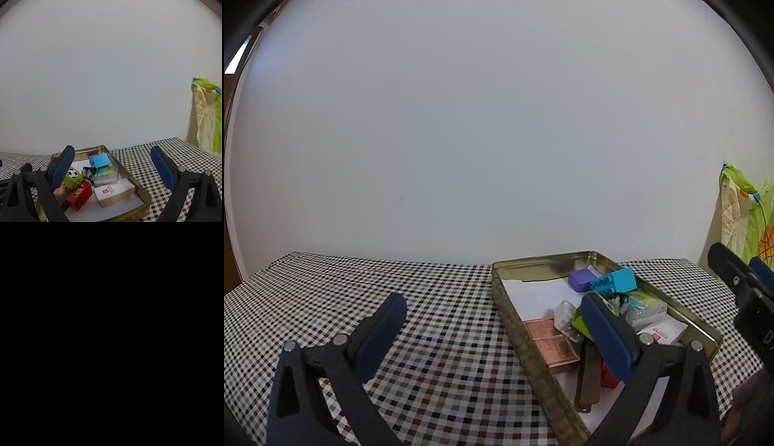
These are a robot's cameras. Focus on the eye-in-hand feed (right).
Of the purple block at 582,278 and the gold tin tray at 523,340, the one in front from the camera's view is the gold tin tray.
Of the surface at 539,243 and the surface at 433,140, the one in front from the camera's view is the surface at 433,140.
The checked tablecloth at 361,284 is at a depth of 37.0 centimeters.
